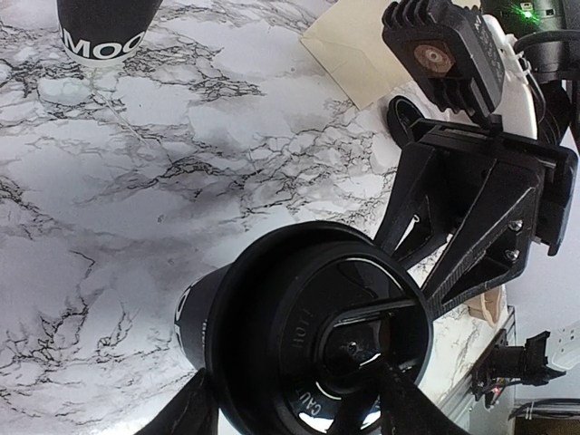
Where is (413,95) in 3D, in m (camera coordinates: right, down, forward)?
(0.191, -0.208, 0.442)

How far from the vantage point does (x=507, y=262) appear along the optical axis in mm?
129

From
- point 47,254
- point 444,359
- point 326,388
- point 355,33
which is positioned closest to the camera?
point 326,388

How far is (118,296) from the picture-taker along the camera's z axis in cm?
15.7

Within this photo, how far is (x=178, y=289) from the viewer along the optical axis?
0.592ft

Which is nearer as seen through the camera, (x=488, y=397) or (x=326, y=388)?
(x=326, y=388)

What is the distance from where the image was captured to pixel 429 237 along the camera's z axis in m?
0.165

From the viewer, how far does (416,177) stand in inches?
5.54

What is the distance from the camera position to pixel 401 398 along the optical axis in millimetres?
71

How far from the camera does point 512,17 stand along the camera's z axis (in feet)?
0.370

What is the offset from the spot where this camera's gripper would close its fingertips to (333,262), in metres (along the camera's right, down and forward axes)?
(0.011, -0.041, 0.004)

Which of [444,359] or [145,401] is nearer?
[145,401]

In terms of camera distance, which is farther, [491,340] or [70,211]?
[491,340]

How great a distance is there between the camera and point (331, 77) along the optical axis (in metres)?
0.317

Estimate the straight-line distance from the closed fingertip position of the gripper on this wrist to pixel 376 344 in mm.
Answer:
32

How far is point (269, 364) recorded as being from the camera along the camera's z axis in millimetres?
79

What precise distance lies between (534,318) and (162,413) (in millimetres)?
817

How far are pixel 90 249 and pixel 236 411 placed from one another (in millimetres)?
133

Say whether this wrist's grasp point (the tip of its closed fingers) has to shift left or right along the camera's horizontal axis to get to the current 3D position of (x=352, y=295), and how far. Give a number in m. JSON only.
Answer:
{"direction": "right", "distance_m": 0.018}

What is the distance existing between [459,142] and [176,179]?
0.173m

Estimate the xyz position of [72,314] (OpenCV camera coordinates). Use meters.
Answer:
(-0.128, 0.052, 0.138)

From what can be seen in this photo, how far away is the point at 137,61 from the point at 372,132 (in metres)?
0.261

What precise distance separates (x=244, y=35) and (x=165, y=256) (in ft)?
0.710

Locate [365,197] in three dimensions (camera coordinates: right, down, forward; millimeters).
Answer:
(71, -27, 307)

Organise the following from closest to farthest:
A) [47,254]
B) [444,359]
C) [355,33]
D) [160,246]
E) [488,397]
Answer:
[47,254], [160,246], [355,33], [444,359], [488,397]

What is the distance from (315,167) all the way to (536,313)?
0.690m

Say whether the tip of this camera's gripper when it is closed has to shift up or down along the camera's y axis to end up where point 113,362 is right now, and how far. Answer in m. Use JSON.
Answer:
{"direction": "down", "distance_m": 0.029}
